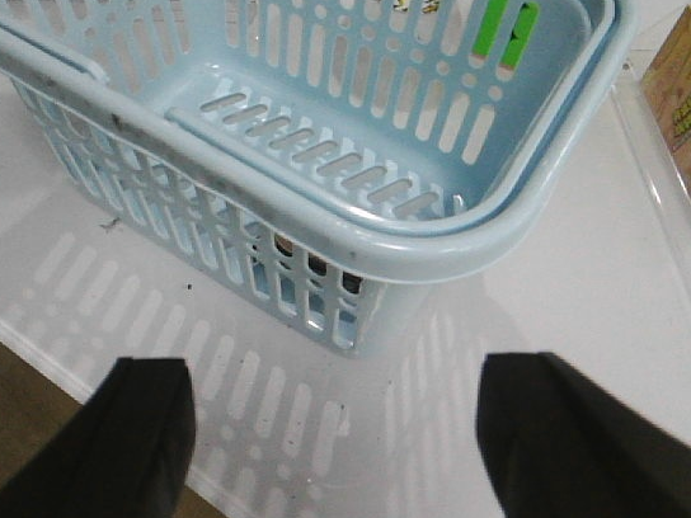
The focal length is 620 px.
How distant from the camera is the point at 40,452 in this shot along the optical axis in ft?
0.277

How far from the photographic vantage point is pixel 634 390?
0.405 metres

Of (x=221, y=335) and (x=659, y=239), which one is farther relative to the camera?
(x=659, y=239)

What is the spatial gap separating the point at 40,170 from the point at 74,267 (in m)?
0.089

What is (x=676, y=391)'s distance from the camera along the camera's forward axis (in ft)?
1.335

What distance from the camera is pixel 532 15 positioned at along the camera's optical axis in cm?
35.7

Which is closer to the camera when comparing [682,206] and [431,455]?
[431,455]

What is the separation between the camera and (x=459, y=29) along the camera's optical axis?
15.40 inches

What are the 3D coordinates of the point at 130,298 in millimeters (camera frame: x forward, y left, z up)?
(402, 139, -26)

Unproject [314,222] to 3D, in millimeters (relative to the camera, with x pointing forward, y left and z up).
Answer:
(222, 11, 13)

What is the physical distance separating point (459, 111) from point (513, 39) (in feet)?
0.305

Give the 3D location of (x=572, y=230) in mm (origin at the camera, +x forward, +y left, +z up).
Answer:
(464, -165, 21)

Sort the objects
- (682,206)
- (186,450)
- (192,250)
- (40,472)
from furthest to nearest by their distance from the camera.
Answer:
(682,206), (192,250), (186,450), (40,472)

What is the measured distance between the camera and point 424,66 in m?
0.408

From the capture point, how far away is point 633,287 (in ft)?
1.456

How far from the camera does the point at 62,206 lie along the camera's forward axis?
43.3 centimetres

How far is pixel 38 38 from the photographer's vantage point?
0.256m

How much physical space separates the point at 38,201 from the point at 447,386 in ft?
1.001

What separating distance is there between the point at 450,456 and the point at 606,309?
0.502 feet

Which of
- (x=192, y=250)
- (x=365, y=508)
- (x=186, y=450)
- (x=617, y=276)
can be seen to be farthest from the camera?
(x=617, y=276)

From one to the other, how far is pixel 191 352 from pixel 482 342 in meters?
0.185

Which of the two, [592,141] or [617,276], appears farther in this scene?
[592,141]

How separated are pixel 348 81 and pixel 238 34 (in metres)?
0.100
